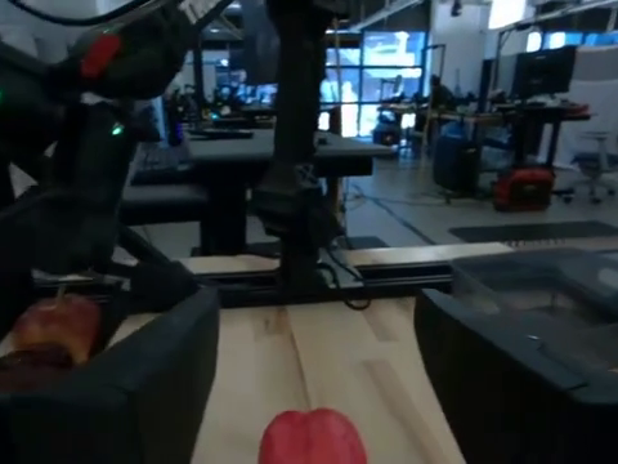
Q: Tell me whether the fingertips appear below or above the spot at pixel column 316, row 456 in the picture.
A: Above
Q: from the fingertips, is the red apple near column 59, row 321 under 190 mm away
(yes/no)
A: No
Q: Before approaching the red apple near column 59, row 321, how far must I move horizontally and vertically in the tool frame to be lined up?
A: Left 20.6 cm, down 14.4 cm
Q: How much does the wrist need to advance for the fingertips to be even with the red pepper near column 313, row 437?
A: 9.6 cm
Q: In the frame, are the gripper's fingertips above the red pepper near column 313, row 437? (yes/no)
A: Yes
